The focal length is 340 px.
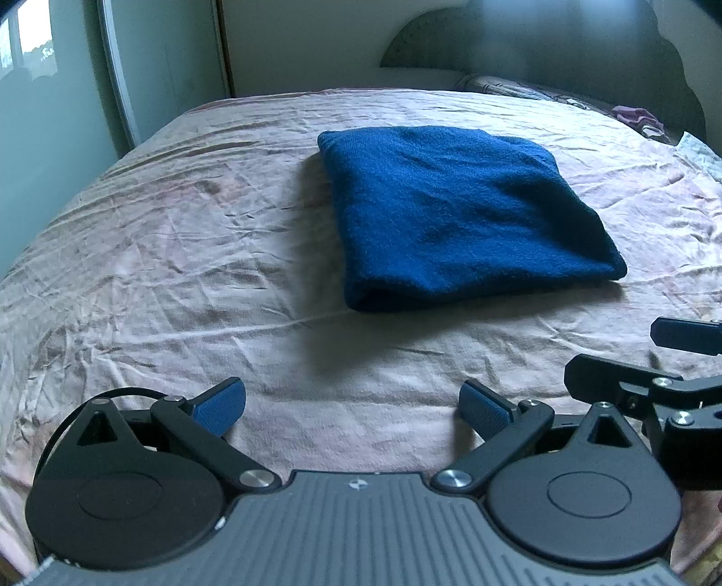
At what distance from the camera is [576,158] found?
1.196 ft

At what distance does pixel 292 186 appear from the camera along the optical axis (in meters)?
0.30

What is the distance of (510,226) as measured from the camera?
212 millimetres

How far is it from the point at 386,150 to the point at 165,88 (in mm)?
1136

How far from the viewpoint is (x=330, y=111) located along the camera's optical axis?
20.32 inches

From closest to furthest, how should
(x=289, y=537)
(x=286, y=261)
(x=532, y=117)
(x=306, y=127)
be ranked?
(x=289, y=537) < (x=286, y=261) < (x=306, y=127) < (x=532, y=117)

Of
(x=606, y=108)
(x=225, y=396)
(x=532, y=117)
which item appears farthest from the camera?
(x=606, y=108)

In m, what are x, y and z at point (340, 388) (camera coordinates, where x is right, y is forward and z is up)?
(-0.008, 0.153, -0.041)

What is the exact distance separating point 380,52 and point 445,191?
4.649ft

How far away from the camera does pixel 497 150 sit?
0.26 m

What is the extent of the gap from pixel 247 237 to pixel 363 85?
4.721 ft

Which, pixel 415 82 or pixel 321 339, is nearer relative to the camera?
pixel 321 339

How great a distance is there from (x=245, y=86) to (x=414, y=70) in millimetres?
820

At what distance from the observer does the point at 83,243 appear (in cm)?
26.2

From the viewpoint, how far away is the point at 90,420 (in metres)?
0.06

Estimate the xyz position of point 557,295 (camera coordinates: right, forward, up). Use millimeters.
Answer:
(129, 189, 3)

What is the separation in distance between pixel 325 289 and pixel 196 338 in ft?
0.27

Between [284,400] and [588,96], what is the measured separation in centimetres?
187.1

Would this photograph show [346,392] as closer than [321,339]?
Yes

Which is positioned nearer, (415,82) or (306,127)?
(306,127)

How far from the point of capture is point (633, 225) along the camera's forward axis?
0.25m

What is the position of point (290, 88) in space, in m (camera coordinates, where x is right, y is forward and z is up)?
(-0.316, 1.351, 1.022)

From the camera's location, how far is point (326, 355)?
16.7 centimetres
